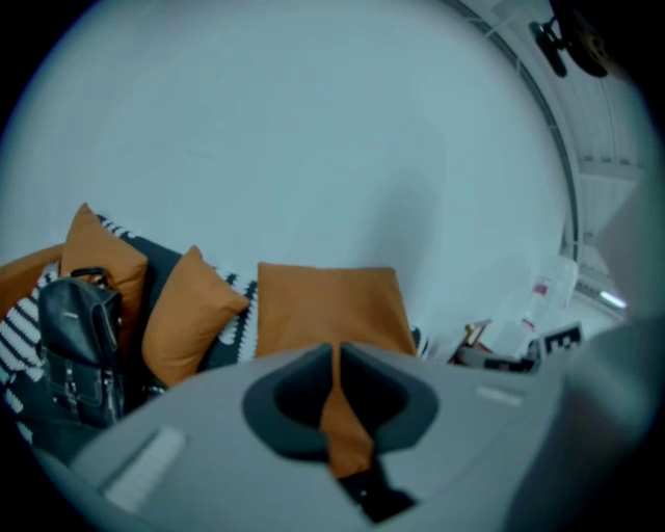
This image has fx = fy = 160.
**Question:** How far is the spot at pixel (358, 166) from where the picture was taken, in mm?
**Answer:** 366 millimetres

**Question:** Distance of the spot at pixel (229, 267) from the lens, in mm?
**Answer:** 397 millimetres

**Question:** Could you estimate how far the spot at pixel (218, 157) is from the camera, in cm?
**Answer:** 30.2 centimetres

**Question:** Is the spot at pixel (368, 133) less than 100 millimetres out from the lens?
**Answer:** no

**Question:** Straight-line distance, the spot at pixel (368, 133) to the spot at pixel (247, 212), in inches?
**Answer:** 15.0 inches

